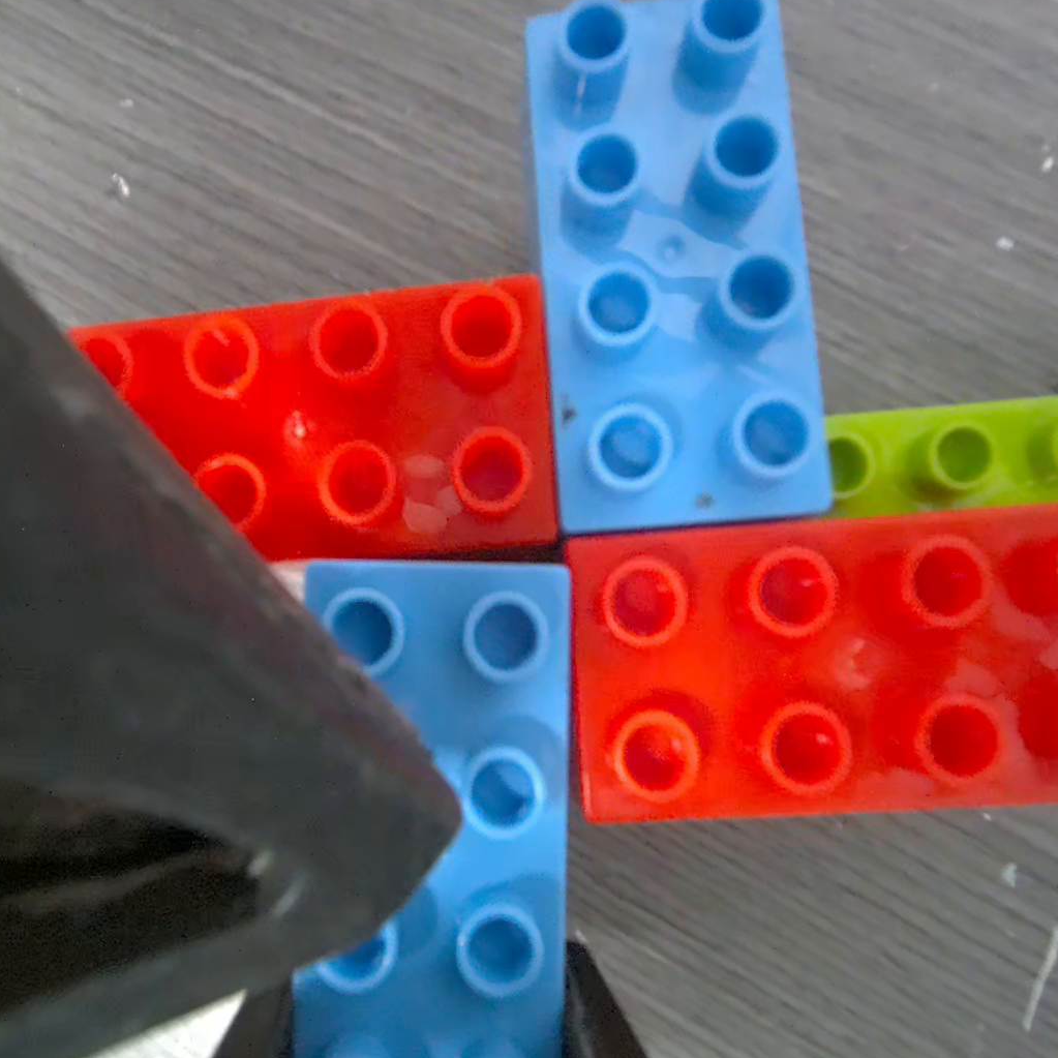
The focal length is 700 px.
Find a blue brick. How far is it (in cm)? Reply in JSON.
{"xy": [667, 192], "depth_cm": 8.0}
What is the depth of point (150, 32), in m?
0.136
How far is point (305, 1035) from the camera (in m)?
0.077
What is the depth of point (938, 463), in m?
0.084
